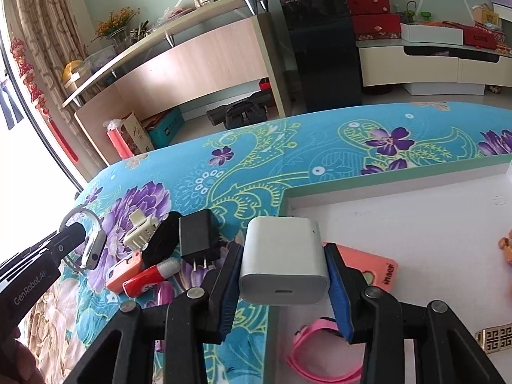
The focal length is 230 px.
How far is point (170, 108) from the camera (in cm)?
153.3
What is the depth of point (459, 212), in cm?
17.8
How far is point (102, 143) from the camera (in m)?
1.14
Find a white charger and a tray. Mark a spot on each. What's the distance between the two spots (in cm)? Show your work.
White charger: pixel (283, 267), depth ≈ 9.6 cm
Tray: pixel (441, 219), depth ≈ 18.1 cm
Difference across the image ≈ 15.4 cm
Depth difference = 18.1 - 9.6 = 8.5 cm
Straight-line distance = √(difference across the image² + depth difference²) = √(15.4² + 8.5²) = 17.6 cm
